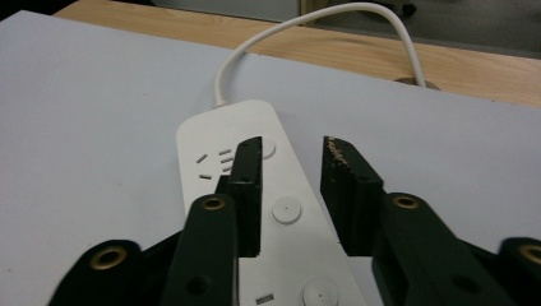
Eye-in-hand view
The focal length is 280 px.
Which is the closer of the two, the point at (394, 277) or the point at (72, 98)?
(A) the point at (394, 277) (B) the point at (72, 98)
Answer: A
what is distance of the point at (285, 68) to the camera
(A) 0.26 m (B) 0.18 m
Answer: A
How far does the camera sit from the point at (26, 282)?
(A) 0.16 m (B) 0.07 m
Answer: A
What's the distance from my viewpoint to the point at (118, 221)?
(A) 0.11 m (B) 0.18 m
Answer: B
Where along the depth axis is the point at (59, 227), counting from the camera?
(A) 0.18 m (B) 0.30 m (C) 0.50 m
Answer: A
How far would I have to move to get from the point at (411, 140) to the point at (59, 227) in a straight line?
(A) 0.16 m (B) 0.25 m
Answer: B
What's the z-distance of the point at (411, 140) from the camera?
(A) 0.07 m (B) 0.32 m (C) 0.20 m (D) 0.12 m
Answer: C
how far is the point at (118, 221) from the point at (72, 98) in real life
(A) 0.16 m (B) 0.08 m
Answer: A
